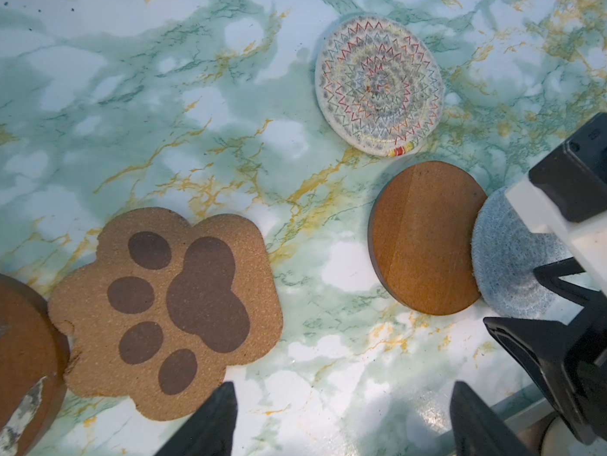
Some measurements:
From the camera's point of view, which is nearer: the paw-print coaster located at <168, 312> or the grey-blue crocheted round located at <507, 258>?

The paw-print coaster is closer to the camera.

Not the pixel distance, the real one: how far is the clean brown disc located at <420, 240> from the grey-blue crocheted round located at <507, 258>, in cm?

7.3 centimeters or so.

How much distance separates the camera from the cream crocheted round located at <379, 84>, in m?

It's about 0.228 meters away.

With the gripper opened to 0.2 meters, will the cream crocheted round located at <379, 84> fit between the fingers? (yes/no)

yes

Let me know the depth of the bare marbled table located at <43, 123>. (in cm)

17.4 centimeters from the camera.

